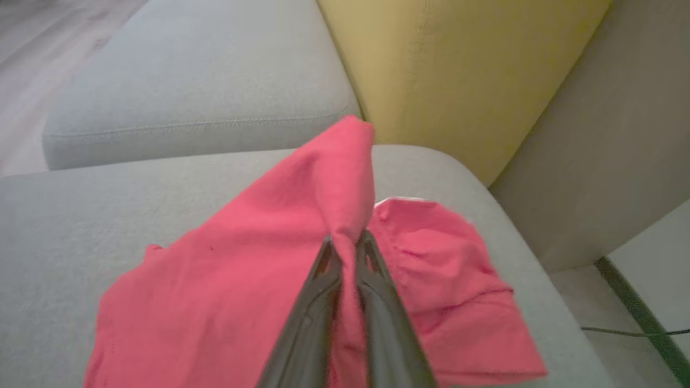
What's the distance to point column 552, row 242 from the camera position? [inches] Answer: I'd say 22.5 in.
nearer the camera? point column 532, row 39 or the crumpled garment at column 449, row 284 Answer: Pretty sure it's the crumpled garment at column 449, row 284.
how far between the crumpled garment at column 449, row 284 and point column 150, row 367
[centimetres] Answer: Estimated: 18.6 cm.
